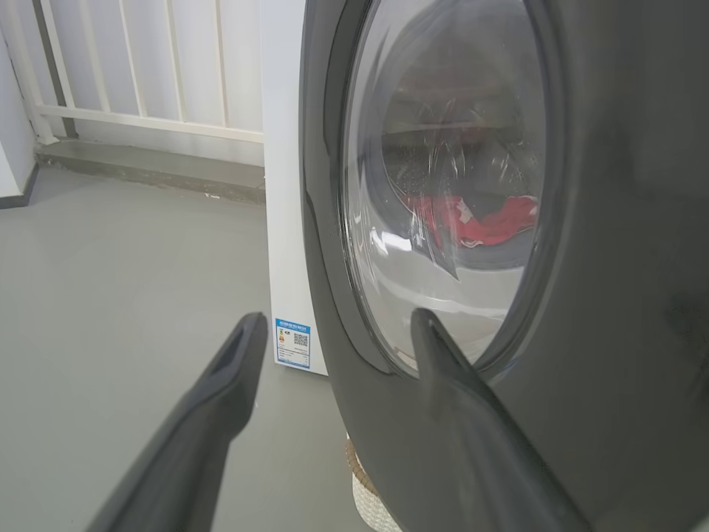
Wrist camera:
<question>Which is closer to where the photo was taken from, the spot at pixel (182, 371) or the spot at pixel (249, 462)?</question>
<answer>The spot at pixel (249, 462)</answer>
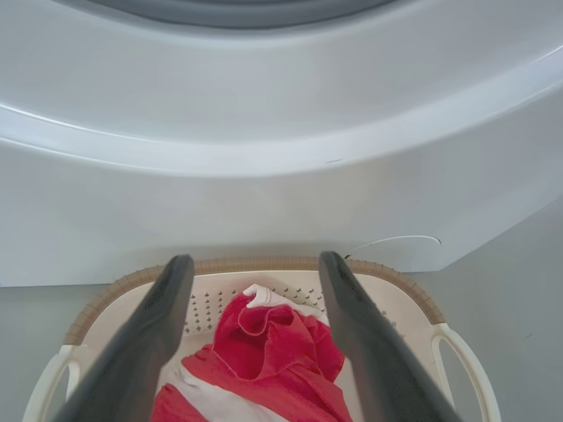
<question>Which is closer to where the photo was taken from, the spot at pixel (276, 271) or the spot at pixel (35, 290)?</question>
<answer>The spot at pixel (276, 271)</answer>
